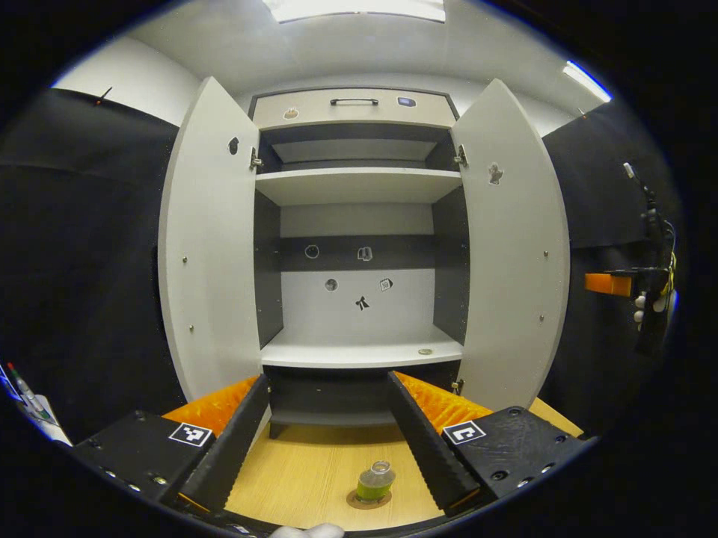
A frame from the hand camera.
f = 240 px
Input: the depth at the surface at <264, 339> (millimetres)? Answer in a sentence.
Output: The surface at <264, 339> appears at a camera distance of 527 millimetres.
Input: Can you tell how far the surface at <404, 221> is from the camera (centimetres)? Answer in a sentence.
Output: The range from the camera to the surface at <404, 221> is 69.4 centimetres.
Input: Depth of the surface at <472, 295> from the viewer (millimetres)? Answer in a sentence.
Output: The surface at <472, 295> is at a depth of 456 millimetres.
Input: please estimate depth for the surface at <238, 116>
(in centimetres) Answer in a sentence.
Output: Measured from the camera, the surface at <238, 116> is 32.8 centimetres away.
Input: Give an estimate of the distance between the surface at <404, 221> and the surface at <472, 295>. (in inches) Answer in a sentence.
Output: The Euclidean distance from the surface at <404, 221> to the surface at <472, 295> measures 13.3 inches.
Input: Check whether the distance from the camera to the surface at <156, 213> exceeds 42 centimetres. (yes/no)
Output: Yes
